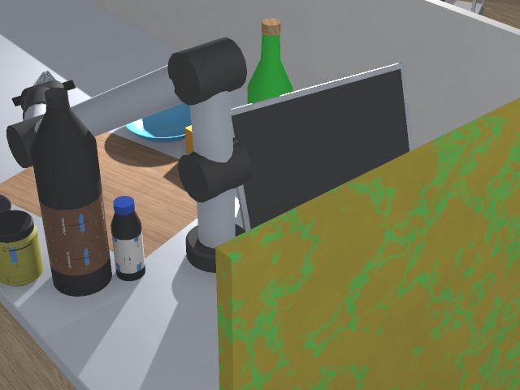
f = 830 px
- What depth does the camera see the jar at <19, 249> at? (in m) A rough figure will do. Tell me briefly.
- The jar at <19, 249> sits about 1.2 meters away.
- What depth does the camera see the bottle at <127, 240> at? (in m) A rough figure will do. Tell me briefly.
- The bottle at <127, 240> sits about 1.2 meters away.
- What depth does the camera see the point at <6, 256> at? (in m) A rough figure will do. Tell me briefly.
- The point at <6, 256> sits about 1.2 meters away.
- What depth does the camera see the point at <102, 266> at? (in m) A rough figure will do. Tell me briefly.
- The point at <102, 266> sits about 1.2 meters away.
